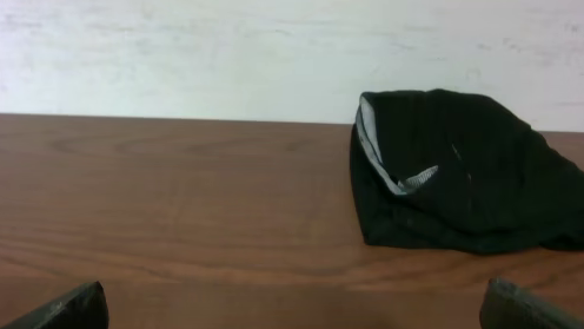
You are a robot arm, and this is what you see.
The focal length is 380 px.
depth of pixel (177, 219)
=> 391 millimetres
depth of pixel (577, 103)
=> 598 millimetres
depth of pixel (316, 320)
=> 290 millimetres
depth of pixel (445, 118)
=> 505 millimetres
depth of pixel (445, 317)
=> 295 millimetres
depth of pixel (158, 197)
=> 424 millimetres
